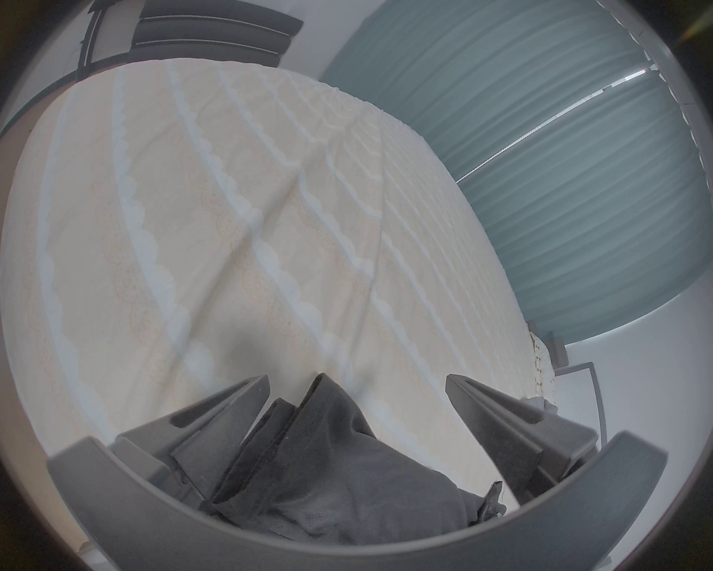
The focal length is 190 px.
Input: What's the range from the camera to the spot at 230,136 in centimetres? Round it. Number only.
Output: 15
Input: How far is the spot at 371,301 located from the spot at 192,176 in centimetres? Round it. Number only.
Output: 20
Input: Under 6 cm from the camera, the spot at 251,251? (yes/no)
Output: No.
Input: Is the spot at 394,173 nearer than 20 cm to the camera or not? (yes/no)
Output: No.
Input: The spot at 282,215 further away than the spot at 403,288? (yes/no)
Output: No.
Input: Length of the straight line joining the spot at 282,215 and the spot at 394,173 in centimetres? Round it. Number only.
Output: 30
